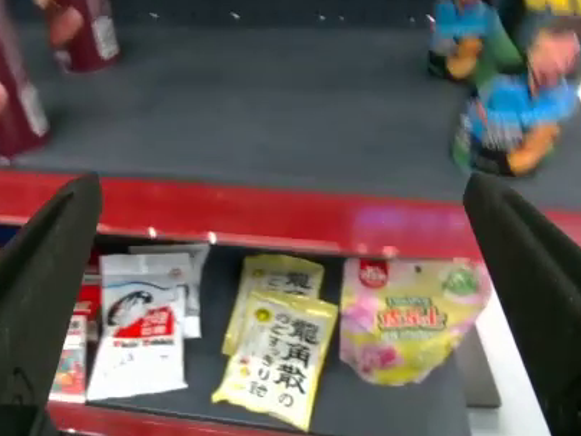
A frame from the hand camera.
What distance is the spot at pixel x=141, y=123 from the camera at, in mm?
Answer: approx. 390 mm
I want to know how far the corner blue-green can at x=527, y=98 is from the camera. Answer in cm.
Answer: approx. 29.8 cm
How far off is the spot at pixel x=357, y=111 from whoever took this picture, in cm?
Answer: approx. 41.0 cm
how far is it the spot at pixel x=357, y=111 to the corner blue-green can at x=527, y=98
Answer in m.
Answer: approx. 0.142 m
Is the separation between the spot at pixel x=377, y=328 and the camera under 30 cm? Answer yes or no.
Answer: no
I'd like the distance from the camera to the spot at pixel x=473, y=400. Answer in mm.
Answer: approx. 1196 mm
